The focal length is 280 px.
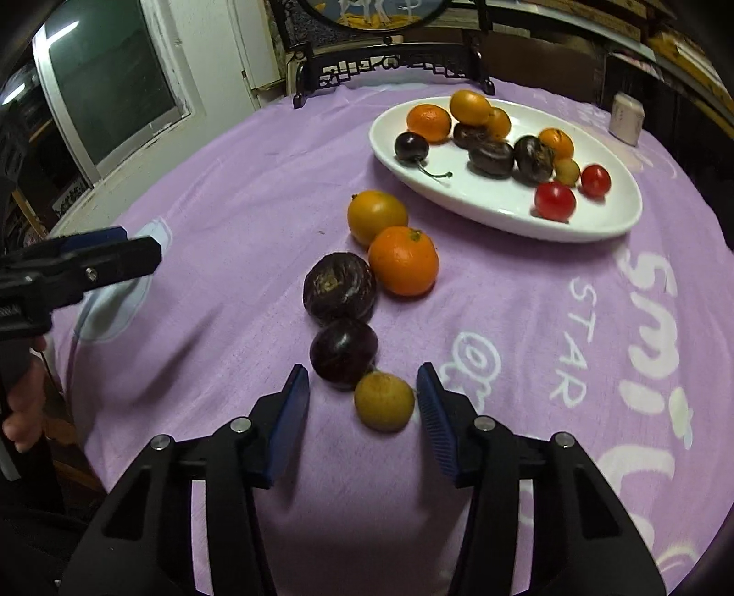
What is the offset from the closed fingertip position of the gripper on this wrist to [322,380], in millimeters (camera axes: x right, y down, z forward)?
(-21, 2, 1)

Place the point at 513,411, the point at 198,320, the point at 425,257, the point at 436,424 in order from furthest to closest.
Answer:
the point at 198,320 > the point at 425,257 > the point at 513,411 > the point at 436,424

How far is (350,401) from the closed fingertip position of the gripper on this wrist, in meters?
0.01

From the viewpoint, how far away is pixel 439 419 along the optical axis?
0.261ft

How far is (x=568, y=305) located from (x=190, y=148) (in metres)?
1.45

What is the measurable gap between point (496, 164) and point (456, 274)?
10.8 cm

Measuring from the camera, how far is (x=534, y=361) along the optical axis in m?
0.12

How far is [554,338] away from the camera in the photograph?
0.402 ft

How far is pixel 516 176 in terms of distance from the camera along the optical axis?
0.649 feet

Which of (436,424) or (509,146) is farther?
(509,146)

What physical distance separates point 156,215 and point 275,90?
4.600 ft

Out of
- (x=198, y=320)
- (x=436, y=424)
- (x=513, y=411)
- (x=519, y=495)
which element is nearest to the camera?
(x=519, y=495)

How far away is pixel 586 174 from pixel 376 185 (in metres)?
0.18

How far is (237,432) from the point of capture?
69 millimetres

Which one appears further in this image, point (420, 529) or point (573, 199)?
point (573, 199)

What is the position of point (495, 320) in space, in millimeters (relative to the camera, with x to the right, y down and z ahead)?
(69, 11, 135)

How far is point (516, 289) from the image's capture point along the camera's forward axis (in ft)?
0.47

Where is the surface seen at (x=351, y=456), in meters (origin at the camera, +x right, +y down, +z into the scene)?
(-0.005, 0.067, 0.107)

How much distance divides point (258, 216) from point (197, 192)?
0.440 ft

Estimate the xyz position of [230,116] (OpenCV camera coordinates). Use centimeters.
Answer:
(-65.6, -90.8, 107.1)

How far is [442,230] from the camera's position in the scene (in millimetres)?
180

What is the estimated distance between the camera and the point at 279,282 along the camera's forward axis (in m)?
0.17

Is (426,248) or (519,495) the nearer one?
(519,495)

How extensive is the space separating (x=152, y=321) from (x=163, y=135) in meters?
1.25

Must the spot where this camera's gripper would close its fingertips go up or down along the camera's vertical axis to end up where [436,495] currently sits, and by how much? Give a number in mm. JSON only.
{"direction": "down", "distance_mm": 44}

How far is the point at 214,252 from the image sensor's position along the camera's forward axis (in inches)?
7.82

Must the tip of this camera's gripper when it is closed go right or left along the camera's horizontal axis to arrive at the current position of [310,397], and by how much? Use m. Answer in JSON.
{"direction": "left", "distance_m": 0.026}
